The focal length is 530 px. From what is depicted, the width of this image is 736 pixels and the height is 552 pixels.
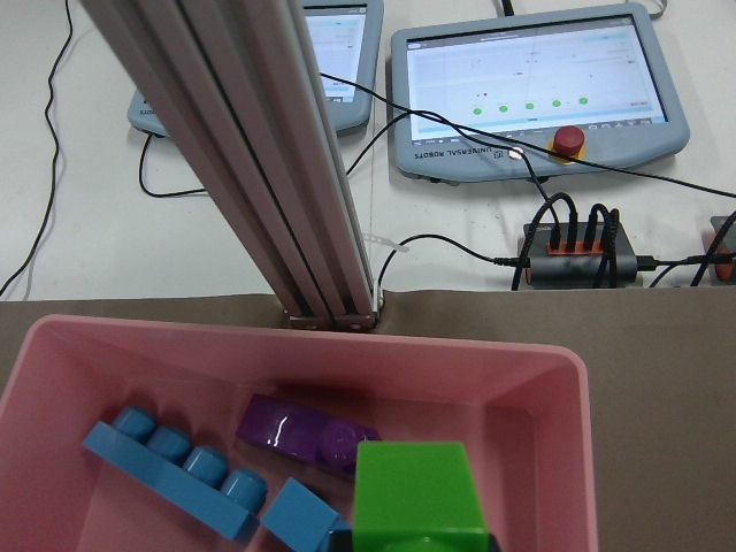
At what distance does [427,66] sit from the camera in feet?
2.06

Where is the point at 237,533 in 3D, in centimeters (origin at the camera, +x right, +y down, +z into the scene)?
(-8.1, 15.9, 32.6)

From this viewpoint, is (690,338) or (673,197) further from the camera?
(673,197)

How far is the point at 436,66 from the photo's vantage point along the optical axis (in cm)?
62.5

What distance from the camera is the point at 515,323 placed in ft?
1.29

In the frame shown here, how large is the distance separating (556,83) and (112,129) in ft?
1.80

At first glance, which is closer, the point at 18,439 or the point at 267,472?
the point at 18,439

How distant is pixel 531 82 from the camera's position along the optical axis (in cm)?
59.7

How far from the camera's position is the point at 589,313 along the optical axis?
1.280ft

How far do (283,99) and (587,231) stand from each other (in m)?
0.37

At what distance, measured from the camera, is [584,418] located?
0.853 feet

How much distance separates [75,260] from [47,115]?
9.83 inches

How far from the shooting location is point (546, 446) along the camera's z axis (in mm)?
325

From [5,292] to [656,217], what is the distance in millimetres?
702

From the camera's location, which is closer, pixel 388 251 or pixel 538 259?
pixel 538 259

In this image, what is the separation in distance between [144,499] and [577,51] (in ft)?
2.03

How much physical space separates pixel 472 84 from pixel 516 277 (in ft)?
0.82

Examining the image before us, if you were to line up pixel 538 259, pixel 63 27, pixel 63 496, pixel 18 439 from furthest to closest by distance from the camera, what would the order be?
pixel 63 27
pixel 538 259
pixel 63 496
pixel 18 439

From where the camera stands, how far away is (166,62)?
18.5 cm

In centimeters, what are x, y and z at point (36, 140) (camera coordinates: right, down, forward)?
(-43.7, -17.5, 69.6)

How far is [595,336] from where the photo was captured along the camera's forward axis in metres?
0.38

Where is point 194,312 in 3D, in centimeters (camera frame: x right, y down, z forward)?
(-14.1, 3.1, 43.1)

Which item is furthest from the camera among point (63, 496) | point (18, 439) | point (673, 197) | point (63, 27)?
point (63, 27)
